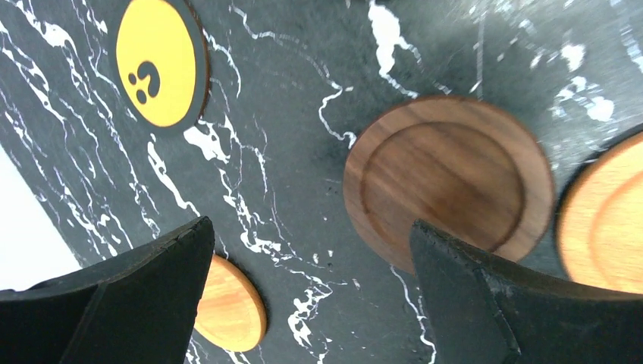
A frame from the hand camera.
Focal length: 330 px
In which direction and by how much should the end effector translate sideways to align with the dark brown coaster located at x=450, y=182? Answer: 2.4 inches right
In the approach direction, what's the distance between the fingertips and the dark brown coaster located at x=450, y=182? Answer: 0.5 inches
